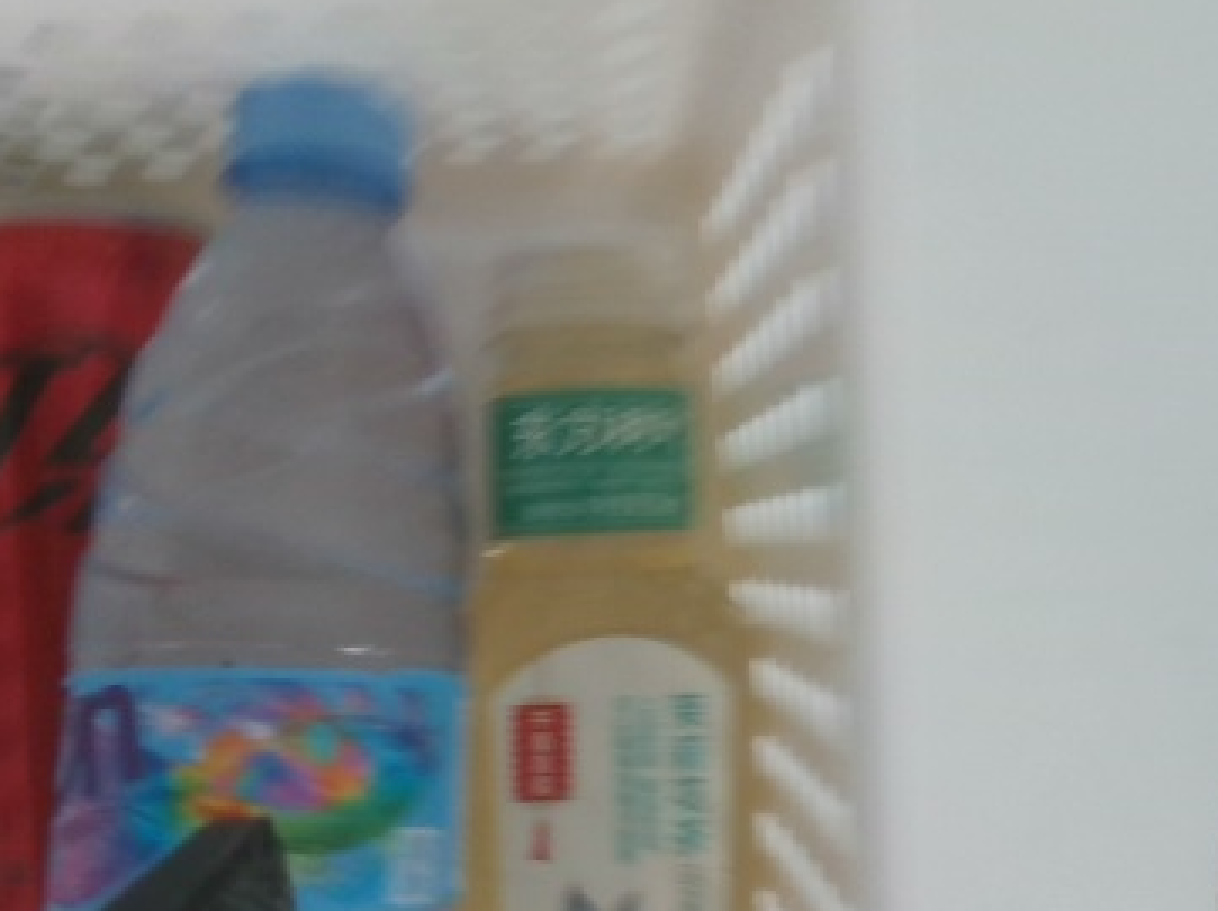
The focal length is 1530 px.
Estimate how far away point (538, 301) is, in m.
0.283
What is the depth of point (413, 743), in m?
0.228
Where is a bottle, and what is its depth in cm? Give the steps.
Pixel: (268, 585)
Edges: (85, 563), (460, 576)
Size in pixels = √((460 − 85)² + (576 − 563)²) = 375 px
True size ≈ 5.6 cm
Distance from the camera = focal length × true size / size in pixels = 1530 × 5.6 / 375 = 22.8 cm
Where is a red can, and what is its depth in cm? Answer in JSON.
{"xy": [28, 291], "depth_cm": 27.0}
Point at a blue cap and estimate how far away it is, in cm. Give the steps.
Pixel: (322, 146)
Edges: (236, 128), (406, 148)
Size in pixels = √((406 − 236)² + (148 − 128)²) = 171 px
True size ≈ 2.8 cm
Distance from the camera = focal length × true size / size in pixels = 1530 × 2.8 / 171 = 25.1 cm
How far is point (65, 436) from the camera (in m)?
0.270
